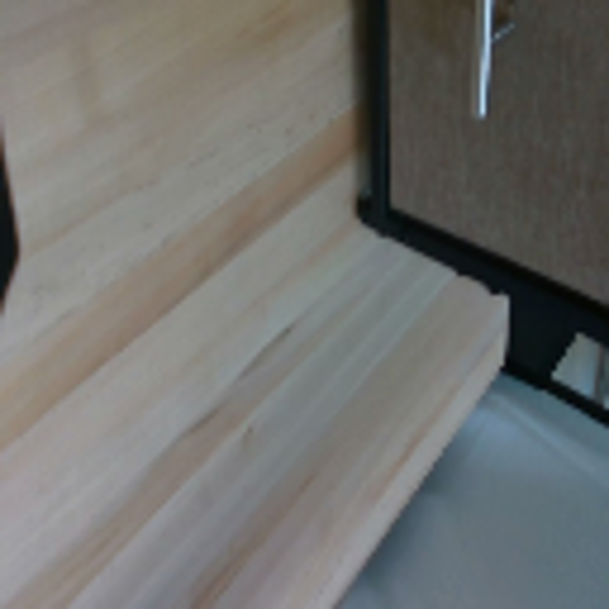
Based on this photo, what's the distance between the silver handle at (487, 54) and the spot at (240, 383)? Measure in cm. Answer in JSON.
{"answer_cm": 25.9}

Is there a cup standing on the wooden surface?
No, there isn't.

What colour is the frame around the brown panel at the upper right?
The frame is black.

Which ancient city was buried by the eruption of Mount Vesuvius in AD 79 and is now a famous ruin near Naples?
Pompeii

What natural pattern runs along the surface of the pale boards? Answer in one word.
Grain

